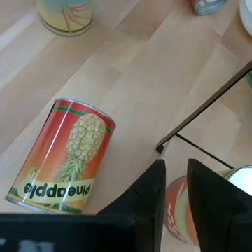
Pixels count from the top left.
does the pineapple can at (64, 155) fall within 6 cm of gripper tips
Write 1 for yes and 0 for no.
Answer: 0
